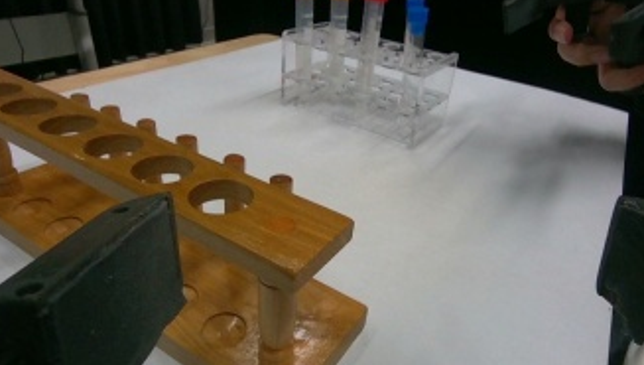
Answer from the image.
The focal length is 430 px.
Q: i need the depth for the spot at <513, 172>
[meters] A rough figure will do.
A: ~0.36 meters
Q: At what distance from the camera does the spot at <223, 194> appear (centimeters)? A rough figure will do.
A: ~17 centimeters
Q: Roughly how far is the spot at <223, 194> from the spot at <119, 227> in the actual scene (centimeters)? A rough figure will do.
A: ~10 centimeters
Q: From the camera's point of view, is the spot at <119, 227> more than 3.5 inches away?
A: no
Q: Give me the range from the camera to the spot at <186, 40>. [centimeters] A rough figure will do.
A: ~270 centimeters
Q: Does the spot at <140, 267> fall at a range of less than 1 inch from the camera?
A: no
